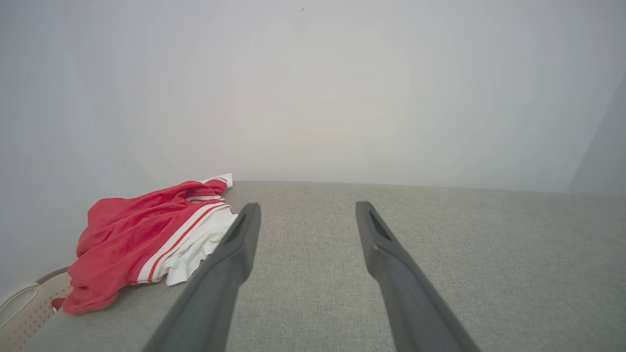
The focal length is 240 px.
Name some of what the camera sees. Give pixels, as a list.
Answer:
- pale perforated basket (24, 312)

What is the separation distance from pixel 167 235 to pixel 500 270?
0.382m

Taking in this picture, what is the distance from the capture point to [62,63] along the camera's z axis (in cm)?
51.4

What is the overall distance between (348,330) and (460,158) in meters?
0.501

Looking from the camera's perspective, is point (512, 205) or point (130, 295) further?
point (512, 205)

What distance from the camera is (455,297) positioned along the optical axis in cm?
23.2

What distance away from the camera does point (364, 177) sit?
0.606 m

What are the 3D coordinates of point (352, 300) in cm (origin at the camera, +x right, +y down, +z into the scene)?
(4.0, 13.3, 23.9)

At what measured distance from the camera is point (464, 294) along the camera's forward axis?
0.234 metres

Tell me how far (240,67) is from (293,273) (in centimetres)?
43.7

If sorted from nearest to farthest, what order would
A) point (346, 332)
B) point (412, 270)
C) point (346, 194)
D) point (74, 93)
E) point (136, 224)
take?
point (412, 270), point (346, 332), point (136, 224), point (346, 194), point (74, 93)

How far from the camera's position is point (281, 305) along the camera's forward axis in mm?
241

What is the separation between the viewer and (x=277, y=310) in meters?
0.236

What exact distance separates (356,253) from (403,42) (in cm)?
41.5

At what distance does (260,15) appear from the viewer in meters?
0.471

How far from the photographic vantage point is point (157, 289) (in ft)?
0.868

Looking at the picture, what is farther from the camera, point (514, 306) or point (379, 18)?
point (379, 18)

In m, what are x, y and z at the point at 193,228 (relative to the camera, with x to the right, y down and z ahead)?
(-0.153, 0.077, 0.307)
